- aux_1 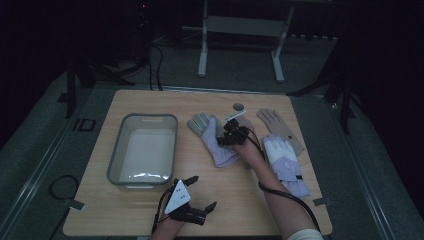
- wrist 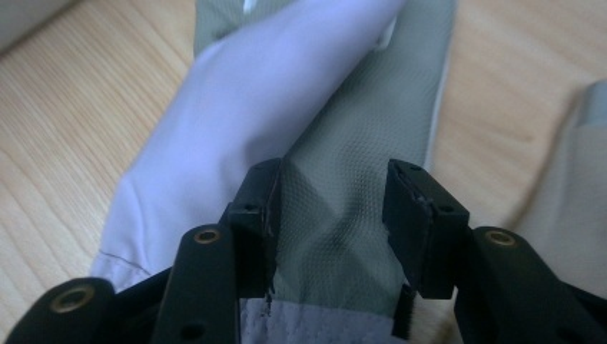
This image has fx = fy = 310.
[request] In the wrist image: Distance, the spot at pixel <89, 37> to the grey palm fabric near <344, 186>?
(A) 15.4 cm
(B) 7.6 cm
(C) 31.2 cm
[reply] A
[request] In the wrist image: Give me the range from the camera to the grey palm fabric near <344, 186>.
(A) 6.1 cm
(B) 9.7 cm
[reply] B
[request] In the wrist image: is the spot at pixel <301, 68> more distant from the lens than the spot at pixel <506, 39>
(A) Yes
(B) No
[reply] B
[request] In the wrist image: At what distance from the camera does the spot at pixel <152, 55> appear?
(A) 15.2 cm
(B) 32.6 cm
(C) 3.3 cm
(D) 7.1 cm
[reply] A
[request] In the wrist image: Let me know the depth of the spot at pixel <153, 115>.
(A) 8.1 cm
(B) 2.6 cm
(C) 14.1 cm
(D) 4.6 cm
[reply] C
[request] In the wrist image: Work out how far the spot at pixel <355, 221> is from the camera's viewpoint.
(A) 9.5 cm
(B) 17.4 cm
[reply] A
